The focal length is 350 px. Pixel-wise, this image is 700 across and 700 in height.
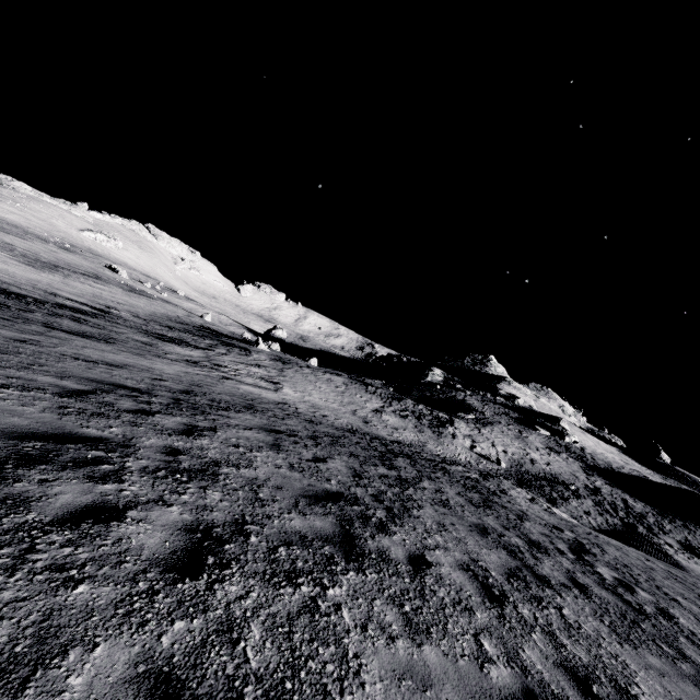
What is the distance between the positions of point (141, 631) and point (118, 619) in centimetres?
18

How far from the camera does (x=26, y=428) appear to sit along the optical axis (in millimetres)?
4520

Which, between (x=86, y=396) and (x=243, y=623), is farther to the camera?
(x=86, y=396)

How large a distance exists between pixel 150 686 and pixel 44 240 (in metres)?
74.2

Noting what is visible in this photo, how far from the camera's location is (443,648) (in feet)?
10.9

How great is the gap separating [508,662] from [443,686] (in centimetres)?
112

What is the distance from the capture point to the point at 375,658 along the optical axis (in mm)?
2855

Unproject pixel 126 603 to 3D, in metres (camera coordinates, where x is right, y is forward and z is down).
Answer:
(-1.58, 2.47, 1.79)

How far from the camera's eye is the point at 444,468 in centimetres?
1557

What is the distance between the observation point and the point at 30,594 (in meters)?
2.26

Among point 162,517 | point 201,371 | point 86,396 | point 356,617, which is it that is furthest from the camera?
point 201,371

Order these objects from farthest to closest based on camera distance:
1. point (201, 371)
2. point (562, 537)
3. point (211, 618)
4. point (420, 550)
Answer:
1. point (201, 371)
2. point (562, 537)
3. point (420, 550)
4. point (211, 618)

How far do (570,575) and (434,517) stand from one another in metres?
2.87

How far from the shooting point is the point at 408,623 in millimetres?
3490

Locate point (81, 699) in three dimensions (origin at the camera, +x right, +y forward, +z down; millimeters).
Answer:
(-1380, 1799, 1796)

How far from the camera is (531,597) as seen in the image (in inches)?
210

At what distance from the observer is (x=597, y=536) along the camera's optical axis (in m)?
13.9

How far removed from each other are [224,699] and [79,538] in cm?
181

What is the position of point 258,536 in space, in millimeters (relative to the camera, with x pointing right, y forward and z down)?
(-1058, 4055, 2160)

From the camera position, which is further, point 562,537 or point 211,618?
point 562,537

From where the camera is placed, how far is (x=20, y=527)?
2.79 meters

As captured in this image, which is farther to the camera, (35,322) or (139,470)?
(35,322)

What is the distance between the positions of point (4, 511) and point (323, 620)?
2.83 m
